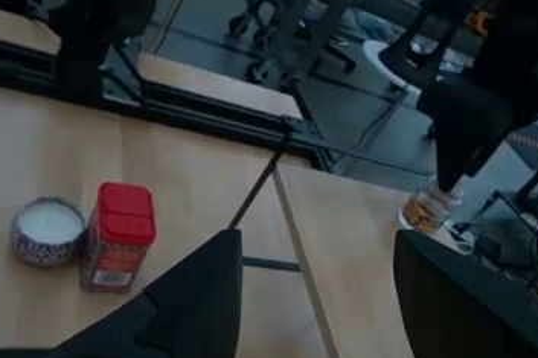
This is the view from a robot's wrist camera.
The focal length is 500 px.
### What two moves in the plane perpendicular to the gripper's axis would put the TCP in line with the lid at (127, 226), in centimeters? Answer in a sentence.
Move the gripper 13 centimeters to the left and 14 centimeters down.

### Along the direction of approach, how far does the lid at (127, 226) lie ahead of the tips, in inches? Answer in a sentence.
Measured along the approach axis, the fingertips are short of the lid at (127, 226) by 11 inches.

